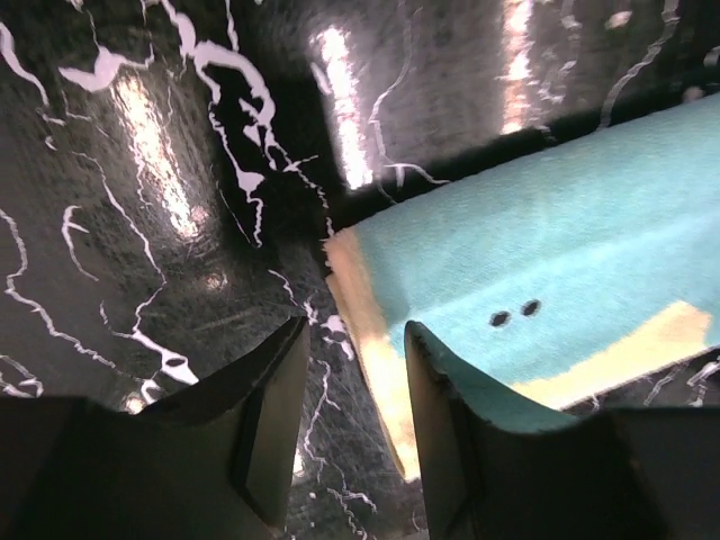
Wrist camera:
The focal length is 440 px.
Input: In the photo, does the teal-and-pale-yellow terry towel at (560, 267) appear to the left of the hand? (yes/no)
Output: no
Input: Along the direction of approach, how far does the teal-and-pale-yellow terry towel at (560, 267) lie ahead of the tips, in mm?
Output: 27
